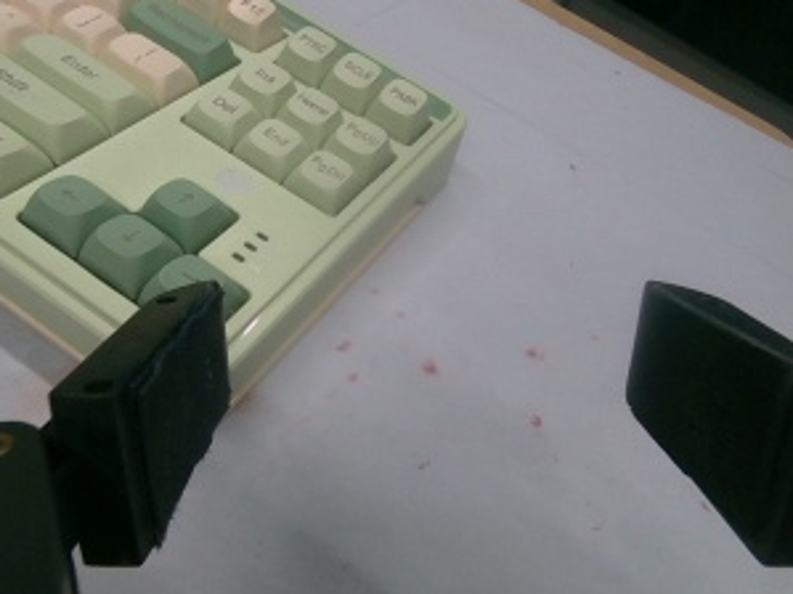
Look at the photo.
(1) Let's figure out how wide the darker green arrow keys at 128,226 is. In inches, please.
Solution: 0.7 inches
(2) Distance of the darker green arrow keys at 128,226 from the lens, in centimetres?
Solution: Maybe 14.0 centimetres.
